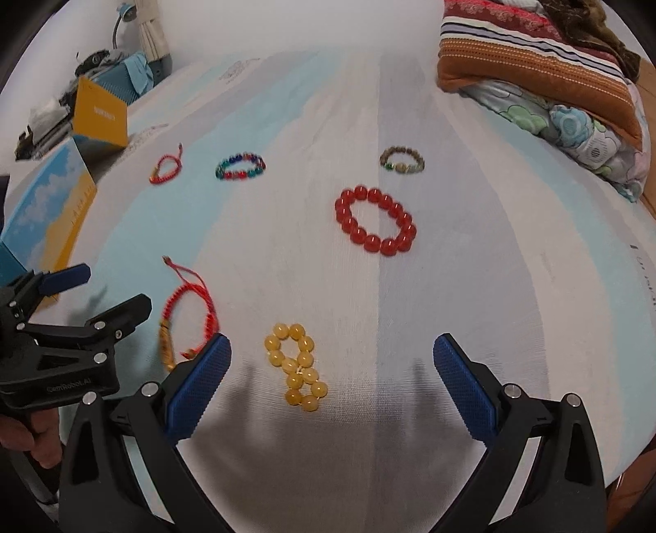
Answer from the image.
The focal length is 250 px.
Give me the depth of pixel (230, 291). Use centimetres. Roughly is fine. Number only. 18
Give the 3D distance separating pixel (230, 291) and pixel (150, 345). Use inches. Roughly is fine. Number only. 3
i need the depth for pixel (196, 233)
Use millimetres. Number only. 209
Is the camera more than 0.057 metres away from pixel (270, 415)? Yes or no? Yes.
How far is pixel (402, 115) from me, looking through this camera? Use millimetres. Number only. 405
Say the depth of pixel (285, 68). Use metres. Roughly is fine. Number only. 0.65
